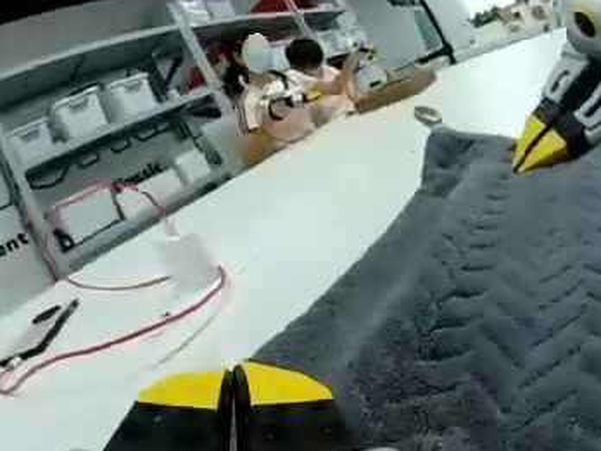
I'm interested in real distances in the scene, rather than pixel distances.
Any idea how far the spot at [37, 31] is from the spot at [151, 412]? Straight line: 279.7 cm.
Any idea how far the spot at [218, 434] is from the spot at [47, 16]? Straight line: 291.8 cm.
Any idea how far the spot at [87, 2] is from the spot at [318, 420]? Straight line: 308.2 cm.
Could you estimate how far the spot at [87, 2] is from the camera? I'd estimate 205.7 cm.
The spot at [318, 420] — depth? 7.8 cm from the camera.
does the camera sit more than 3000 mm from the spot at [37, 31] no
